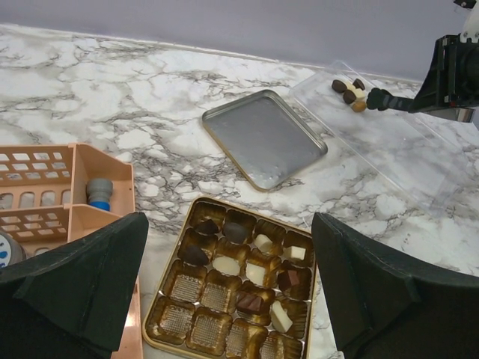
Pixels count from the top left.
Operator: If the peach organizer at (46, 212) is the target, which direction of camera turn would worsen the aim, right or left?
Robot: Right
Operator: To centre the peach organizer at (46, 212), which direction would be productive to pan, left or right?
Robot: Left
